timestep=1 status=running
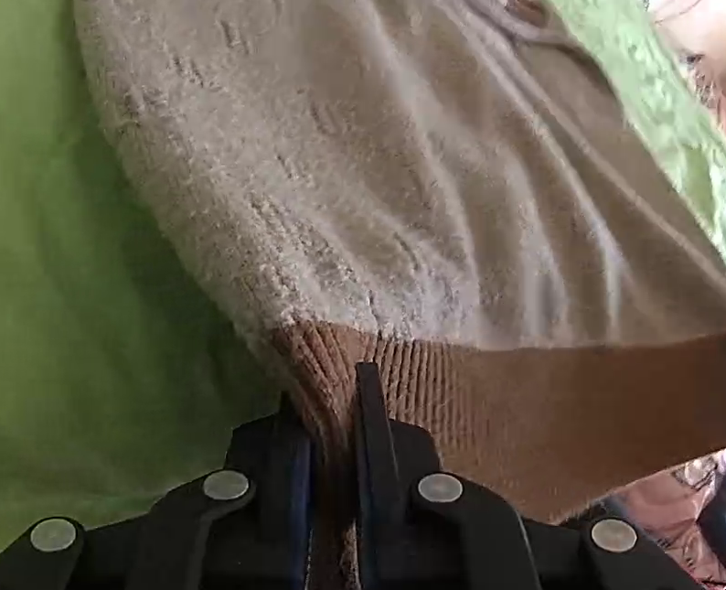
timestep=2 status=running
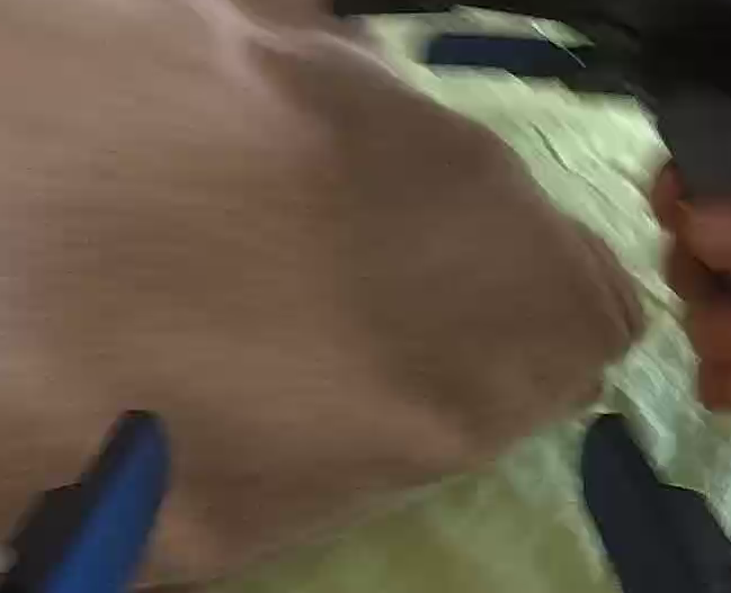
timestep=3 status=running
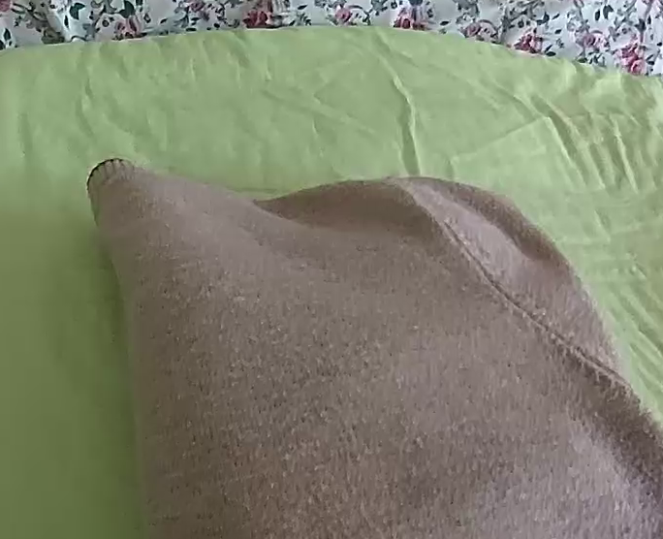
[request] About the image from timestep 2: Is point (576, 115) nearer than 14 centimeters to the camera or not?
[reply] no
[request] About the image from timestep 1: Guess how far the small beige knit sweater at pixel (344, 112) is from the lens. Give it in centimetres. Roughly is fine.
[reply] ~23 centimeters
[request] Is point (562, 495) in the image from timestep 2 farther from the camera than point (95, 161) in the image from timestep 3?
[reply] no
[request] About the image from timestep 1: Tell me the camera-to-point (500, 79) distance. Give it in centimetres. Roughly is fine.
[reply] ~31 centimeters
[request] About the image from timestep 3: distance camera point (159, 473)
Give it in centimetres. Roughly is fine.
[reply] ~18 centimeters
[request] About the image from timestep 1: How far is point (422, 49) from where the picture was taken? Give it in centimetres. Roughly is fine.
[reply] ~29 centimeters
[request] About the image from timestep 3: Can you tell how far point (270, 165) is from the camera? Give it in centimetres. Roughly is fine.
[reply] ~41 centimeters
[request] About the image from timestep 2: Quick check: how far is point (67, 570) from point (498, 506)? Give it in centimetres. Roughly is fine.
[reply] ~15 centimeters
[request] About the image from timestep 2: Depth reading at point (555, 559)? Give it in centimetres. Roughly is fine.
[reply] ~19 centimeters
